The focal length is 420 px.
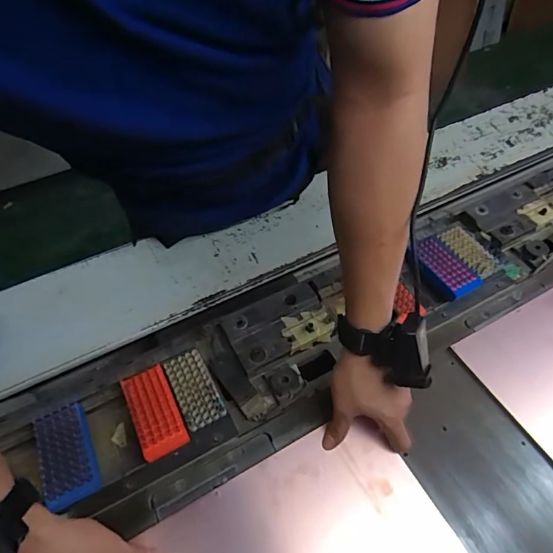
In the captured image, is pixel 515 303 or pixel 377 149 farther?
pixel 515 303

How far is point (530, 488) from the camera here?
47.1 cm

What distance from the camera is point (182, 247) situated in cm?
63.3

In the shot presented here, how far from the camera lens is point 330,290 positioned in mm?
662

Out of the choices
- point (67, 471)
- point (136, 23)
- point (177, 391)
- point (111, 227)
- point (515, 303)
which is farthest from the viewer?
point (111, 227)

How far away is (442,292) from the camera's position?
0.644 meters

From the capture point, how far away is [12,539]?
12.33 inches

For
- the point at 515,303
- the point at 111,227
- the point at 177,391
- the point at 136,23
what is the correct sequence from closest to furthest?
1. the point at 136,23
2. the point at 177,391
3. the point at 515,303
4. the point at 111,227

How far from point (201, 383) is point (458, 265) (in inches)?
16.99

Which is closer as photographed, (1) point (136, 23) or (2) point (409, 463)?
(1) point (136, 23)

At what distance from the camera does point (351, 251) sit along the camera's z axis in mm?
406

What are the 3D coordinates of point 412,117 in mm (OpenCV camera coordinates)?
(113, -132, 344)

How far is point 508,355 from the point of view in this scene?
567mm

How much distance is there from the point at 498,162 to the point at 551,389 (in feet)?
1.358

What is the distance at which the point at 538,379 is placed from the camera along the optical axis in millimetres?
544

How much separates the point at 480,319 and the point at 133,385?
1.630 feet

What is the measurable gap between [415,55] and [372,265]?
0.178m

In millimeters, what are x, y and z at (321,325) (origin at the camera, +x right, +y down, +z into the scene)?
(65, 71, 600)

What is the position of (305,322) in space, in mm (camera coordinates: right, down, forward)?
(43, 67, 612)

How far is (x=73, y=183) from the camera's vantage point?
1.875 m

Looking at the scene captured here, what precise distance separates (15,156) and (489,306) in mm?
1916

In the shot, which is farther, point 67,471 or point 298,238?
point 298,238

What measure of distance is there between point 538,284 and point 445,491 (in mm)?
371
